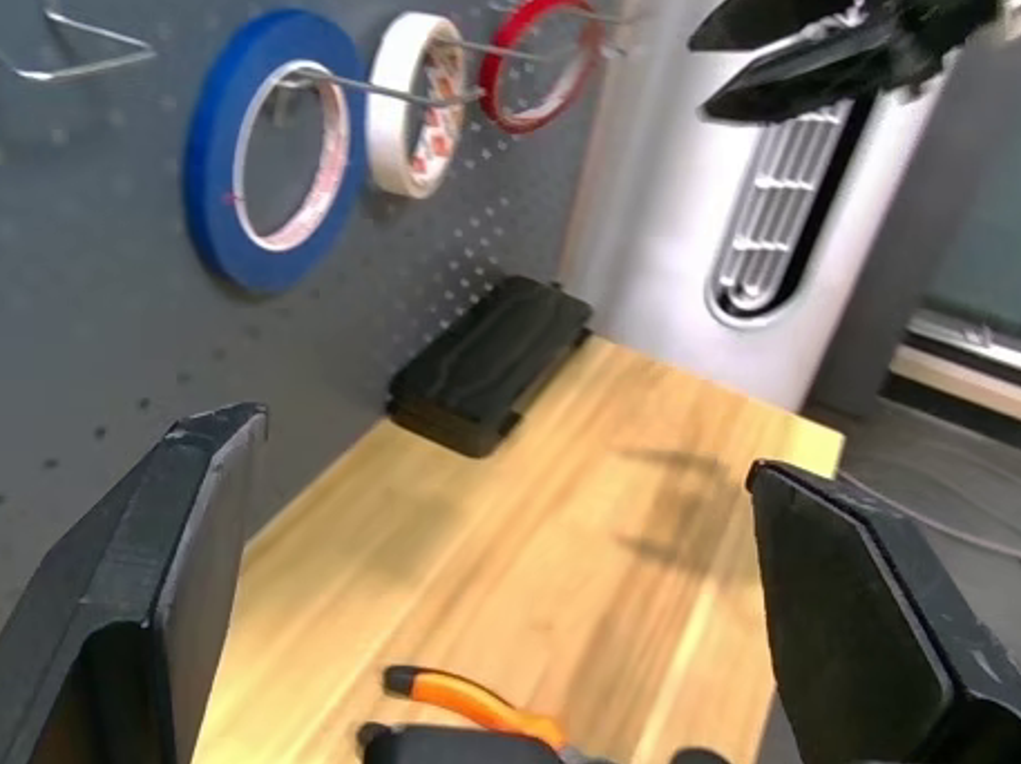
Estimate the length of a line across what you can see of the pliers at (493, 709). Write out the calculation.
Actual size ≈ 9.1 cm
Endpoints: (385, 672), (563, 733)
Size in pixels = sqrt((563 - 385)^2 + (733 - 672)^2) = 188 px
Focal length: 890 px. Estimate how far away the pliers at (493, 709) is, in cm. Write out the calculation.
Distance = focal length * actual size / size in pixels = 890 * 9.1 / 188 = 43.1 cm
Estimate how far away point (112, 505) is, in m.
0.091
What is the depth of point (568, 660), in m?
0.473
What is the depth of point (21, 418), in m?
0.299
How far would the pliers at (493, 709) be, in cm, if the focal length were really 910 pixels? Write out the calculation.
Distance = focal length * actual size / size in pixels = 910 * 9.1 / 188 = 44.0 cm
